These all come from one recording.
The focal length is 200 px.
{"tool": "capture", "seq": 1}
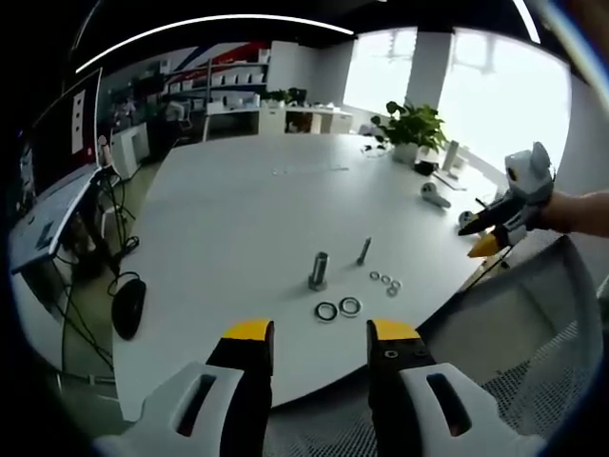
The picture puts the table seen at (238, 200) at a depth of 0.48 m.
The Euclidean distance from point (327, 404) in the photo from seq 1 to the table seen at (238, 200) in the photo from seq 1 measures 0.47 m.
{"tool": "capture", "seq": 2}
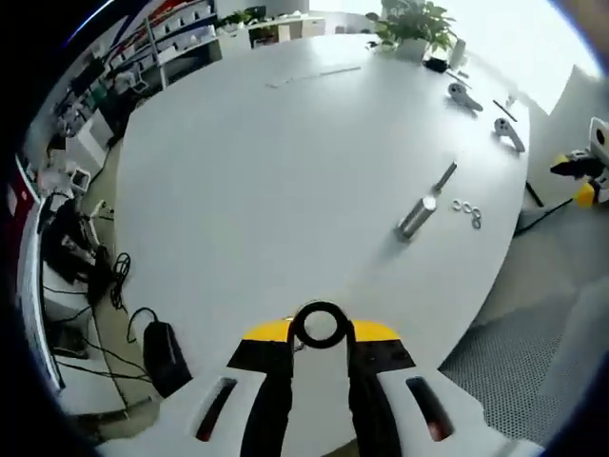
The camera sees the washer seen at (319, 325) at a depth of 0.19 m.
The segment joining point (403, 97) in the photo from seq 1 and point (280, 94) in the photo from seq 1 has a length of 2.01 m.
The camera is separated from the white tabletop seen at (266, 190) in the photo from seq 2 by 0.25 m.
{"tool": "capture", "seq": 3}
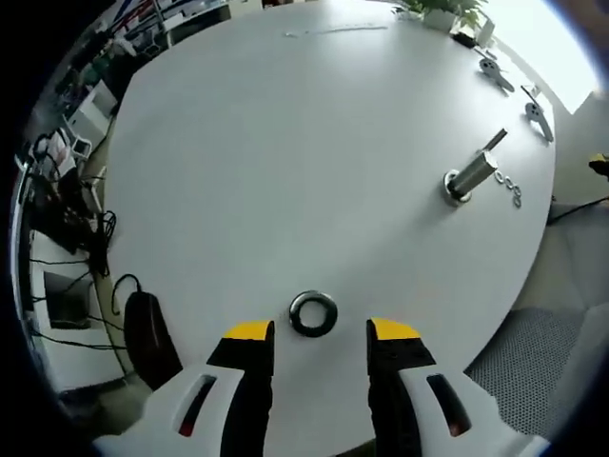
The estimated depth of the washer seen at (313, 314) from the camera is 0.14 m.
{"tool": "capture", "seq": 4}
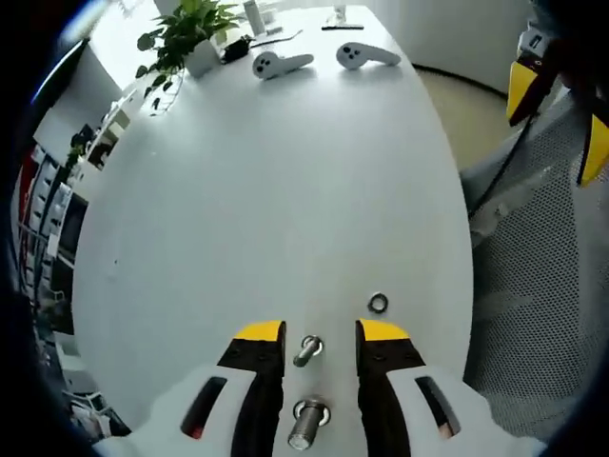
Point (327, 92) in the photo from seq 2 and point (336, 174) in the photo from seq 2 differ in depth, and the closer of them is point (336, 174) in the photo from seq 2.
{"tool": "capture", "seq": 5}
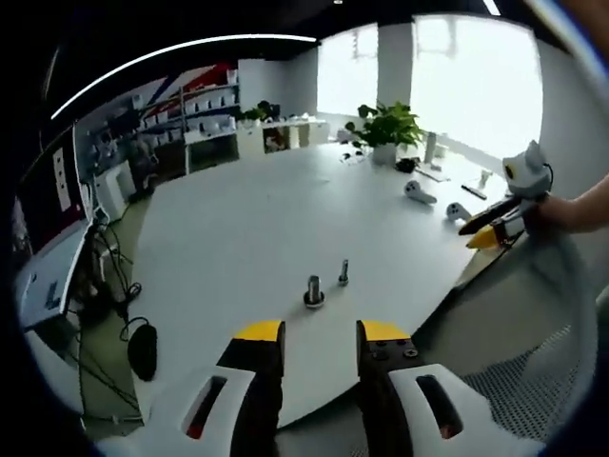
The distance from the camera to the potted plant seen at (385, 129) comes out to 0.88 m.
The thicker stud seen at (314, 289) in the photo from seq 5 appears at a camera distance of 0.30 m.
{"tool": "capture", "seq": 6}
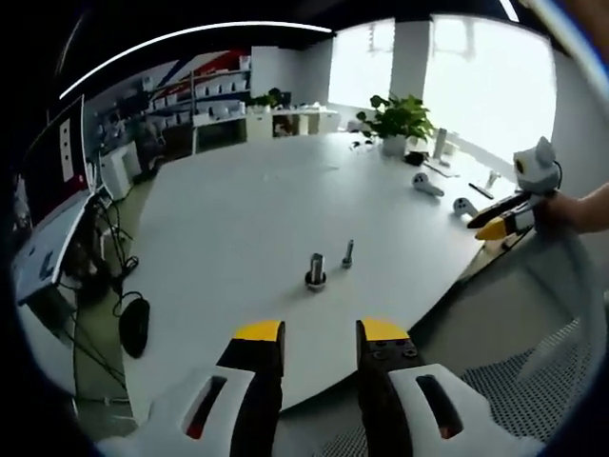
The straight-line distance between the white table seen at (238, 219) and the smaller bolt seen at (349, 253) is 0.28 m.
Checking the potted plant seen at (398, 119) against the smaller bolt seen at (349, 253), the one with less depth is the smaller bolt.
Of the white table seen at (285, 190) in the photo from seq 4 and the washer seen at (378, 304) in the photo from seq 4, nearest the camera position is the washer.
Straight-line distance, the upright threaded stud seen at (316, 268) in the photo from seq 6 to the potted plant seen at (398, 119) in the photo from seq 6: 0.91 m.
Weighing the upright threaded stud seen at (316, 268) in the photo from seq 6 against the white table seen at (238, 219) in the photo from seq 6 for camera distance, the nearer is the upright threaded stud.
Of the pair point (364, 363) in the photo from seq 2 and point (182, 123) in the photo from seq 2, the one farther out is point (182, 123) in the photo from seq 2.
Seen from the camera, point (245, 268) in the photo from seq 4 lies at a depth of 0.20 m.
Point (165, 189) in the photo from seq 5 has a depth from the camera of 0.79 m.
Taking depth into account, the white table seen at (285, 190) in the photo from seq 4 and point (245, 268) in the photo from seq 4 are 0.10 m apart.
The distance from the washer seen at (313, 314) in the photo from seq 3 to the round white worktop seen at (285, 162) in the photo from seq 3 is 0.13 m.
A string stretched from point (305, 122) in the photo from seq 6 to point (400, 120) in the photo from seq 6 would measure 2.90 m.
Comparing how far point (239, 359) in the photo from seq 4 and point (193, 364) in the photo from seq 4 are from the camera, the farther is point (193, 364) in the photo from seq 4.
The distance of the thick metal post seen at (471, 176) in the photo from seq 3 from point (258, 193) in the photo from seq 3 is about 0.18 m.
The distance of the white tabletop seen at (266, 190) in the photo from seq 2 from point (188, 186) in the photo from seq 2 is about 0.14 m.
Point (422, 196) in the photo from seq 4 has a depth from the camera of 0.19 m.
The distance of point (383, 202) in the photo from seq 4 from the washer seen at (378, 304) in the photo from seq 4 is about 0.10 m.
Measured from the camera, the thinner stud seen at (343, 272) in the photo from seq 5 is 0.36 m away.
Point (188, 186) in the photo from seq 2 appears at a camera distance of 0.26 m.
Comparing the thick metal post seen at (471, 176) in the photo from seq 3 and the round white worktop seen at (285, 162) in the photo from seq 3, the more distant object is the round white worktop.
